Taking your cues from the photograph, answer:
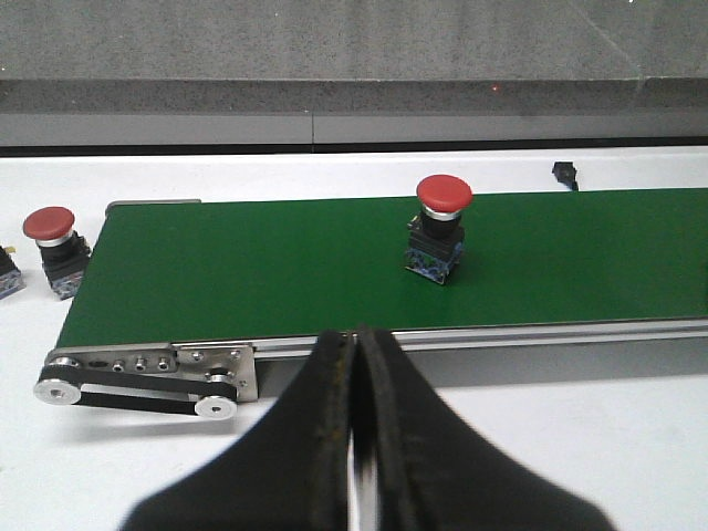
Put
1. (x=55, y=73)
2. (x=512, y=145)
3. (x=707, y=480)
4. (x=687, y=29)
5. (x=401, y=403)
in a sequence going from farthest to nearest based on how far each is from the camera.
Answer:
(x=687, y=29) > (x=512, y=145) > (x=55, y=73) > (x=707, y=480) > (x=401, y=403)

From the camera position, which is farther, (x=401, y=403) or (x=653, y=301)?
(x=653, y=301)

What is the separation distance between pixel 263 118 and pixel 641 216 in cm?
40.2

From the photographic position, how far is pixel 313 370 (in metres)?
0.097

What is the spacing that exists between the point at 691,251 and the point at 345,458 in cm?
44.8

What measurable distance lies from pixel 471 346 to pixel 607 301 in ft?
0.342

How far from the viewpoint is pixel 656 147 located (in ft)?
2.208

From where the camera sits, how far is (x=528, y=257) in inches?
16.93

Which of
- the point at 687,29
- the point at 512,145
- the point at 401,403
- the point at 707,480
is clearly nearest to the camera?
the point at 401,403

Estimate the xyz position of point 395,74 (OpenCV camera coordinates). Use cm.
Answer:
(4.5, -18.5, 60.6)

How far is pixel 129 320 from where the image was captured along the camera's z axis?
1.222 ft

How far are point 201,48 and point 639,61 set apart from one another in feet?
1.692

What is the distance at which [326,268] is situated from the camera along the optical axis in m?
0.417

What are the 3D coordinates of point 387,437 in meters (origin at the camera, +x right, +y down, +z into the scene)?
(0.005, 0.027, 0.076)

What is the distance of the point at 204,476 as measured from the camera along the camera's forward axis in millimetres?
63

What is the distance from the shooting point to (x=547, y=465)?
37.9 centimetres

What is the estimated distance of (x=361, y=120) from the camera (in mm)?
635

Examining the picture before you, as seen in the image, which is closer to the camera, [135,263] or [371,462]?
[371,462]

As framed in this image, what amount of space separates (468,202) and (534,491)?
0.318 meters

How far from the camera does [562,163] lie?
631mm

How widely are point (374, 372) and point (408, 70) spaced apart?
563 mm

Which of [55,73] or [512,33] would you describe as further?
[512,33]

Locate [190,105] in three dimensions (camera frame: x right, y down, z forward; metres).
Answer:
(-0.183, -0.150, 0.606)
